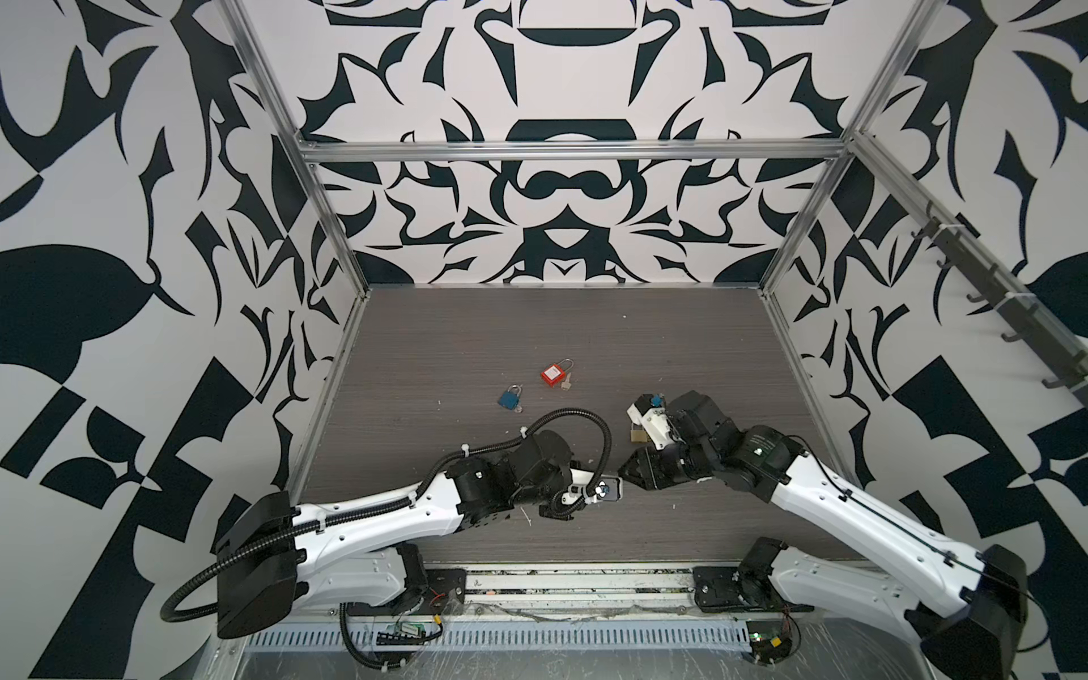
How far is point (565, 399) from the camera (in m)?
1.025
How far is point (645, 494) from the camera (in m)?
0.865
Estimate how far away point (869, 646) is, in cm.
70.7
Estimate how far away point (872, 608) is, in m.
0.513
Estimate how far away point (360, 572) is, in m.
0.565
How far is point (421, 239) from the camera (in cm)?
115.1
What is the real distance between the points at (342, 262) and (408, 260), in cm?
17.3
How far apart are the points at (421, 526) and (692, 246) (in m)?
1.007
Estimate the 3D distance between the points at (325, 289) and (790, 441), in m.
1.052
